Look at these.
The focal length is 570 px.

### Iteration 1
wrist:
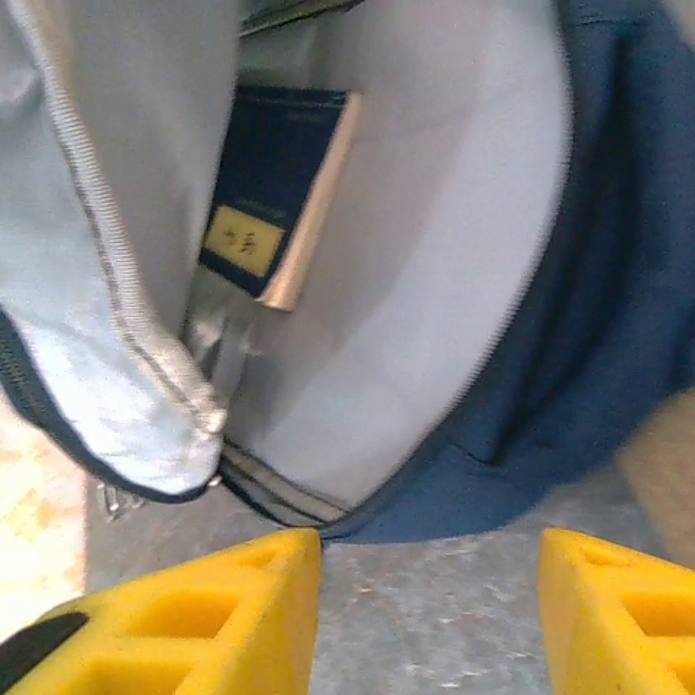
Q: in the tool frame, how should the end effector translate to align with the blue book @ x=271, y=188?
Left by 9.0cm / up by 1.0cm.

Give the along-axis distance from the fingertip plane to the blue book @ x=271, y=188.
26.0cm.


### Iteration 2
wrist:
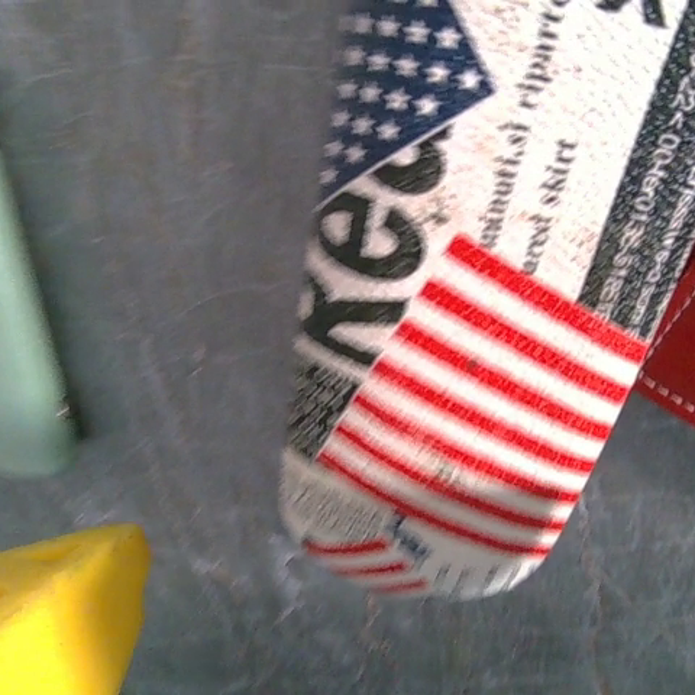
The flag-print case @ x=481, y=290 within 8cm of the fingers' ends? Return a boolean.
True

